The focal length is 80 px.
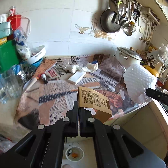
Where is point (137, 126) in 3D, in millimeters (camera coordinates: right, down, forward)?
(529, 415, 581)

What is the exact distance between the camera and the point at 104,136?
0.181ft

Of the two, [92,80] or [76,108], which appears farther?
[92,80]

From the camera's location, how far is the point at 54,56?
589mm

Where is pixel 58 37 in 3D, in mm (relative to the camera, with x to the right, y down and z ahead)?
(-183, -347, 515)

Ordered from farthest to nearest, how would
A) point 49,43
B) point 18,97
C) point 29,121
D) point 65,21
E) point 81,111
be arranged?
1. point 49,43
2. point 65,21
3. point 18,97
4. point 29,121
5. point 81,111

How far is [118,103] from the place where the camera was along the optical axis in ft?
1.25

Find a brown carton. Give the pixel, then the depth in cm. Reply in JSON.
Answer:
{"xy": [92, 100], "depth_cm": 12.4}

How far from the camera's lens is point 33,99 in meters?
0.30

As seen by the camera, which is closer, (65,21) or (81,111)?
(81,111)

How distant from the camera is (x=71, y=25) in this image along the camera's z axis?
1.574 ft

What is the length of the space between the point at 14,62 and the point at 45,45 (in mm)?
265

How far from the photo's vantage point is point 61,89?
0.39 meters

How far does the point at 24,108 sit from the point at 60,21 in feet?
1.91

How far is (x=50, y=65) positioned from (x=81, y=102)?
0.50m

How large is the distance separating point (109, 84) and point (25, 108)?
47.0 cm

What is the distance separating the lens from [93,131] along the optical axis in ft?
0.22

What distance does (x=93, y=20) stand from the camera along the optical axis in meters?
0.49
